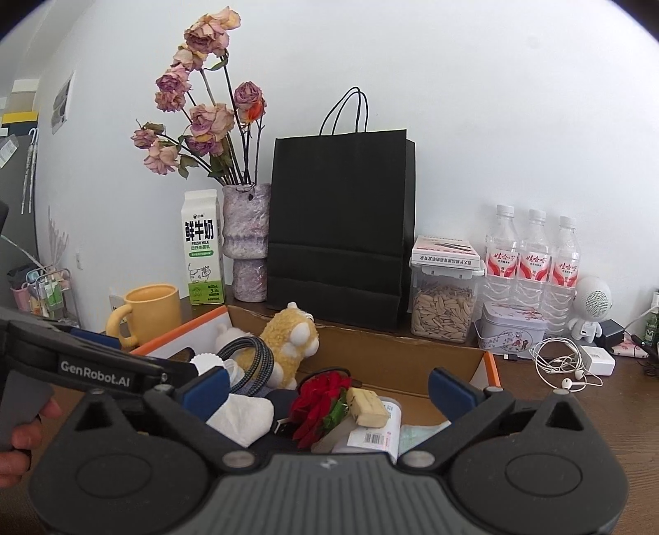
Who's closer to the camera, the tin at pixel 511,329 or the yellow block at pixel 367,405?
The yellow block.

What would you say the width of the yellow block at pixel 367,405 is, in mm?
27 mm.

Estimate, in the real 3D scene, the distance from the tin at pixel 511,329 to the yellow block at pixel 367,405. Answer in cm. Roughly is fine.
33 cm.

